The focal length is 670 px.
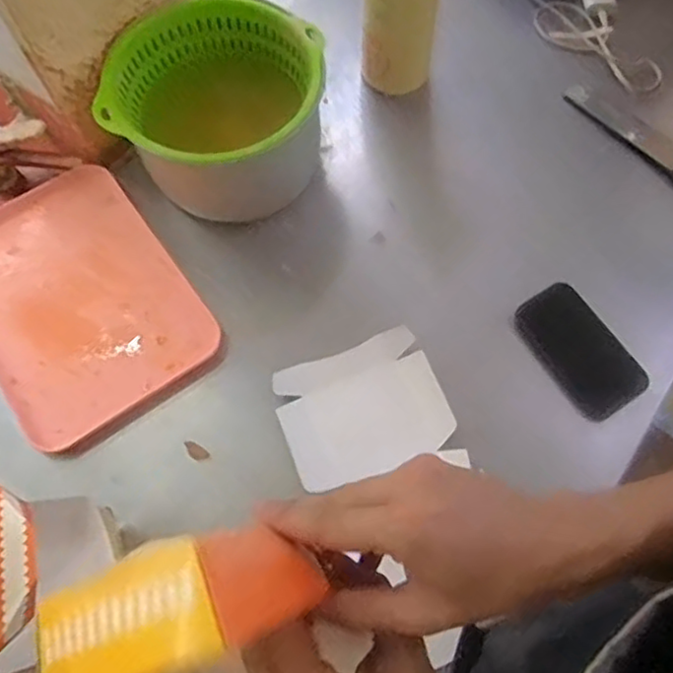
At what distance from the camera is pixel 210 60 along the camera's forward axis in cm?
82.4

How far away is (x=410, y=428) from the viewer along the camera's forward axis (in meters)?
0.69

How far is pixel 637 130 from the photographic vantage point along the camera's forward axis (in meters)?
0.87

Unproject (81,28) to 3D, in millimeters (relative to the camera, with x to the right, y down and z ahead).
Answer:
(-266, -324, 712)

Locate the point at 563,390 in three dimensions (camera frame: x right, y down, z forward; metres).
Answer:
(0.254, 0.061, 0.728)

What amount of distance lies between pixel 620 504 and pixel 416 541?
0.418 feet

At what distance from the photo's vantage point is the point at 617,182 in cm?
84.9

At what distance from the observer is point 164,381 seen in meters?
0.74

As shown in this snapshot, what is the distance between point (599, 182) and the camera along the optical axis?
85.9 centimetres

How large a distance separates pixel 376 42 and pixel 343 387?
448 mm

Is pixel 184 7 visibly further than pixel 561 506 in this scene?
Yes

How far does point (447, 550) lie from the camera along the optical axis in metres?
0.31

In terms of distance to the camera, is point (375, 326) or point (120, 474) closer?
point (120, 474)

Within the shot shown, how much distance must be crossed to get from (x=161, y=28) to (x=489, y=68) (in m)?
0.45

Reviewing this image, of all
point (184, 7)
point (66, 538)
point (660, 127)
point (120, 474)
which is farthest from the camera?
point (660, 127)

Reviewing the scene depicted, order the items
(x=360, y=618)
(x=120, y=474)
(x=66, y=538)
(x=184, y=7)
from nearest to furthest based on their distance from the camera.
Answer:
(x=360, y=618) < (x=66, y=538) < (x=120, y=474) < (x=184, y=7)

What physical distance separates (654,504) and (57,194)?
74.2 cm

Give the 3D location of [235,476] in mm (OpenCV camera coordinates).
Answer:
(-103, 145, 709)

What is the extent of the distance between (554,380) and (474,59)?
49.3cm

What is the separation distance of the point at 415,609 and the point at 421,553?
0.122ft

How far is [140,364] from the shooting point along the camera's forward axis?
75.0 cm

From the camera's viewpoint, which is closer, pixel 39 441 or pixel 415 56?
pixel 39 441

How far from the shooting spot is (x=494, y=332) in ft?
2.47
